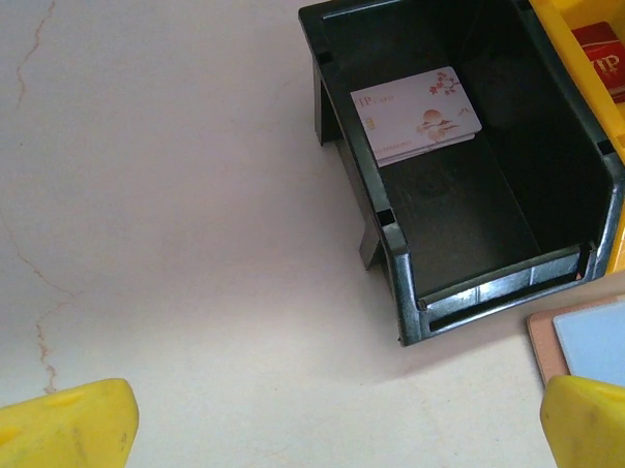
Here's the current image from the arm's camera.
Prompt: Check whether the black bin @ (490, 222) lies right of the TCP. Return JSON.
Response: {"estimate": true}

Prompt: Check whether the red card @ (619, 74) lies right of the TCP. Return JSON.
Response: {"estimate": true}

Prompt: How far forward must the end effector still travel before its fingertips draw level with the black bin? Give it in cm. Return JSON.
Response: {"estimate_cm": 17.2}

Prompt: What's the forward offset of the red card @ (619, 74) from the fingertips along the tool axis? Give it in cm. Return JSON.
Response: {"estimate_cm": 23.8}

